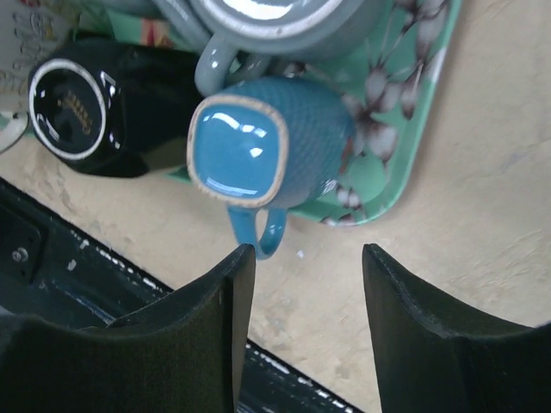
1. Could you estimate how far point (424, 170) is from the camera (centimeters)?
Maybe 24.8 cm.
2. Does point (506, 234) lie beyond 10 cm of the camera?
yes
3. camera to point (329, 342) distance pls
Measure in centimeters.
I'd say 30.5 cm.
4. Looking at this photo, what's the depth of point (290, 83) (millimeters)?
The camera is 200 mm from point (290, 83).
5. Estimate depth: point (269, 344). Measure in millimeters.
It's 325 mm away.
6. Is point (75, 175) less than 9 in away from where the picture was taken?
no
